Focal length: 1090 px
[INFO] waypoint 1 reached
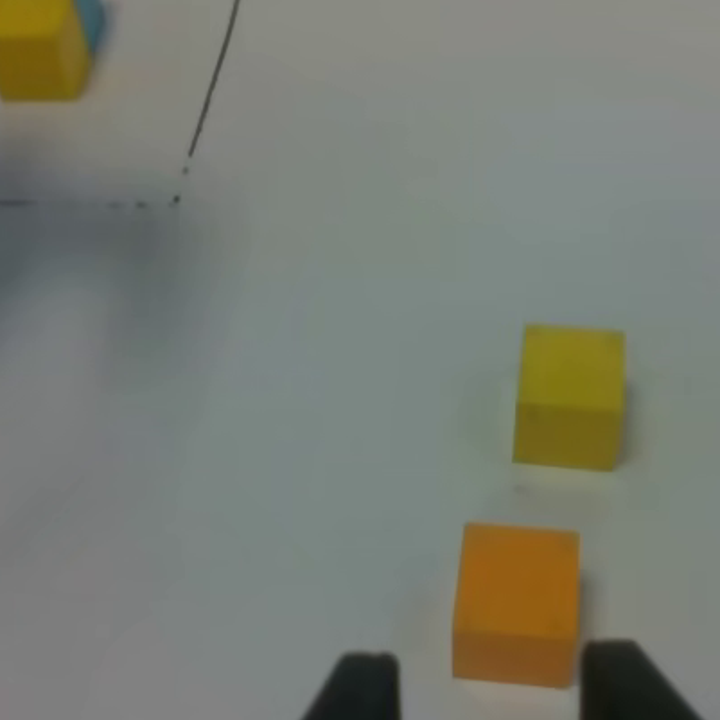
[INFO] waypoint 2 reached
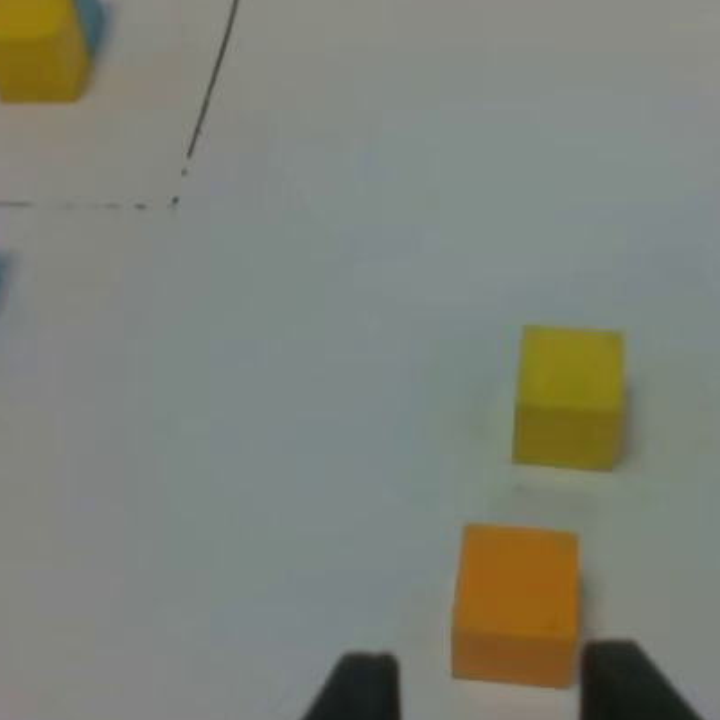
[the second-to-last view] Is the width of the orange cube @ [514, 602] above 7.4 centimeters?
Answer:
No.
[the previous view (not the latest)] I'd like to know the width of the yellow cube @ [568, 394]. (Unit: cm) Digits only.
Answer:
4.0
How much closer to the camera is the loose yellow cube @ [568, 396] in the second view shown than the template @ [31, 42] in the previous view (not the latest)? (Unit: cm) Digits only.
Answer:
15.2
